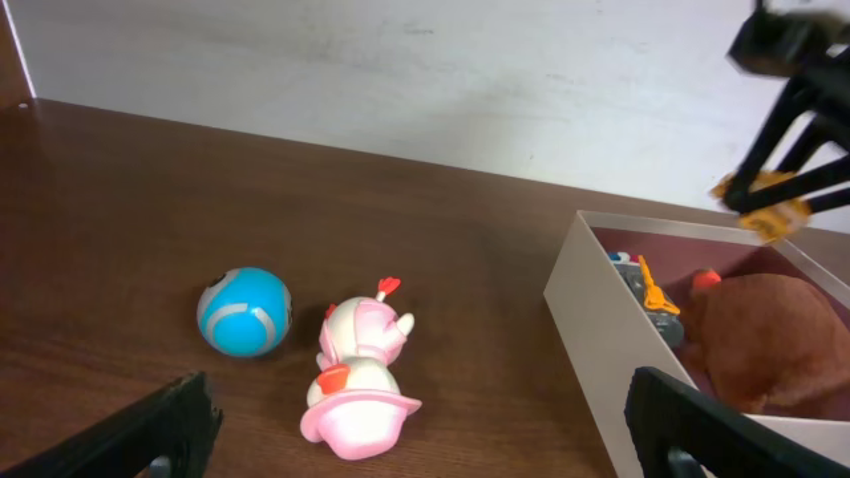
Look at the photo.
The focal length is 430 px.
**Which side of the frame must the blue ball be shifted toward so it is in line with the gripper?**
Right

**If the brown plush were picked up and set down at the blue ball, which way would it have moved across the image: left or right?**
Left

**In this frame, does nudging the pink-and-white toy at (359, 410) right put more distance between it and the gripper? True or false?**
False

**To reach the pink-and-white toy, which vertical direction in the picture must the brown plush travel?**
Down

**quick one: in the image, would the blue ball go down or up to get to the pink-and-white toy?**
Down

